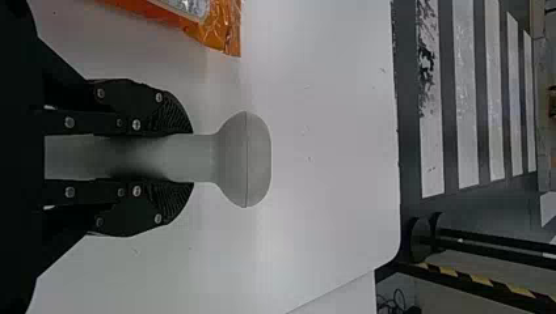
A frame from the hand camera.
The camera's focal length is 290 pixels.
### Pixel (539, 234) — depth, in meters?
Depth: 4.649 meters.

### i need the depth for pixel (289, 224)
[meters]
Maybe 0.336 meters.

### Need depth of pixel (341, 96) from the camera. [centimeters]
It's roughly 40.3 centimeters from the lens.

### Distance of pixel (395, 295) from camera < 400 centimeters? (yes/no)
Yes

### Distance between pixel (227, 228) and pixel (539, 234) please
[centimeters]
Somewhere around 623.8 centimeters.

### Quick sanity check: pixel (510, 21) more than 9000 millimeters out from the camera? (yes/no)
No

